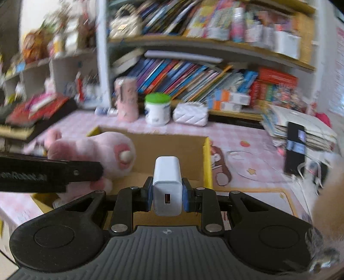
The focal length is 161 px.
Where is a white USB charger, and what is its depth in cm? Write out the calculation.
Pixel: (166, 185)
Edges: (152, 186), (182, 186)
Apparent size = 182 − 152 = 30 px
Physical size ≈ 2.2 cm
Depth = focal length × physical size ÷ apparent size = 161 × 2.2 ÷ 30 = 11.8 cm
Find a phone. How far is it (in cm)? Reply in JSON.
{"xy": [294, 148], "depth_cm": 35.4}
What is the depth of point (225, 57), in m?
0.61
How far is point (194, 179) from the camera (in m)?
0.36
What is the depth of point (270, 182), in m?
0.35
